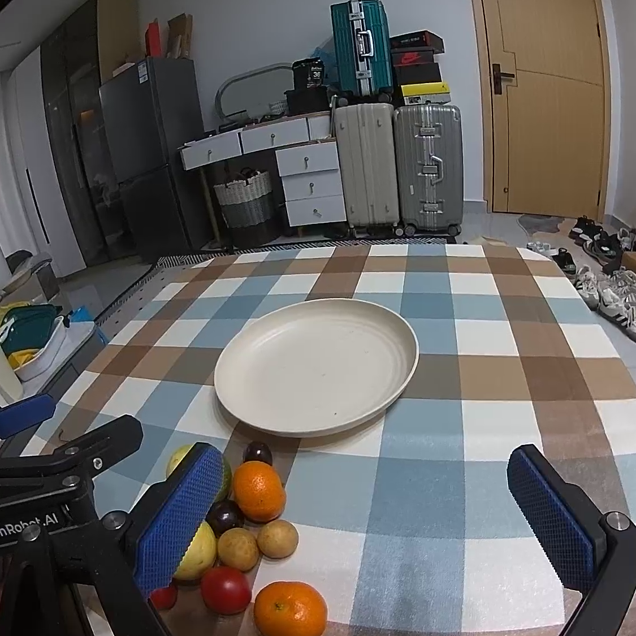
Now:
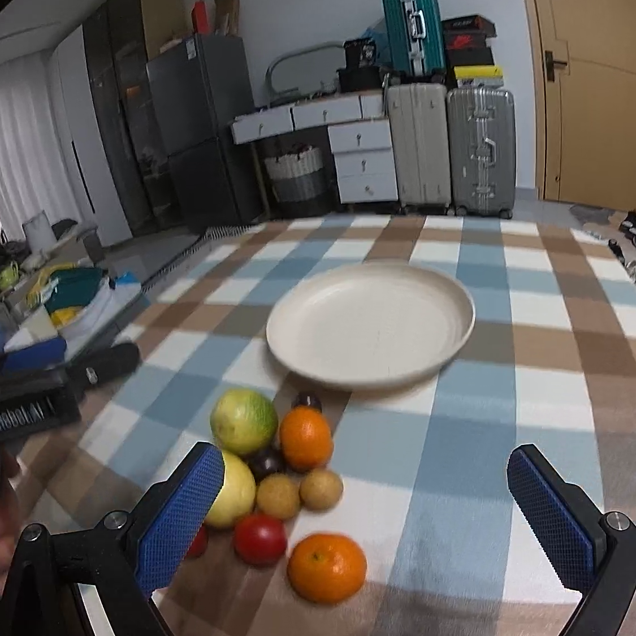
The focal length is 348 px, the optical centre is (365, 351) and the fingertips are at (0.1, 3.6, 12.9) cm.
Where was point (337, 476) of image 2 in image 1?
[291, 526]
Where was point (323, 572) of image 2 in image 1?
[286, 620]
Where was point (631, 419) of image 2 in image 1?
[582, 442]
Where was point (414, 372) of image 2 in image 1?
[360, 415]
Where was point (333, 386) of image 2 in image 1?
[282, 435]
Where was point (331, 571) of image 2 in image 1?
[293, 618]
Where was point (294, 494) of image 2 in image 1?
[252, 546]
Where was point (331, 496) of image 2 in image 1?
[287, 546]
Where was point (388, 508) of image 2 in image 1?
[343, 553]
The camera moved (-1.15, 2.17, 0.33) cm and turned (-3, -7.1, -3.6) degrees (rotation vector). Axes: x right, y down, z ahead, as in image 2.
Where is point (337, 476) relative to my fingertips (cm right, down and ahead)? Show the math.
Match in image 1: (291, 526)
Lens distortion: too large to triangulate
Depth ≈ 20.9 cm
Right of the camera ≈ -1.7 cm
Down from the camera ≈ 7.9 cm
Offset = (right, down, depth) - fingertips = (-1.7, 7.9, 20.9) - (0.1, 3.6, 12.9) = (-1.8, 4.3, 8.0) cm
Between the fingers? no
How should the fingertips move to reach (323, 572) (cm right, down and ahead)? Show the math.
Match in image 1: (286, 620)
Lens distortion: too large to triangulate
Depth ≈ 14.9 cm
Right of the camera ≈ -2.1 cm
Down from the camera ≈ 11.2 cm
Offset = (right, down, depth) - fingertips = (-2.1, 11.2, 14.9) - (0.1, 3.6, 12.9) = (-2.2, 7.6, 2.0) cm
Between the fingers? no
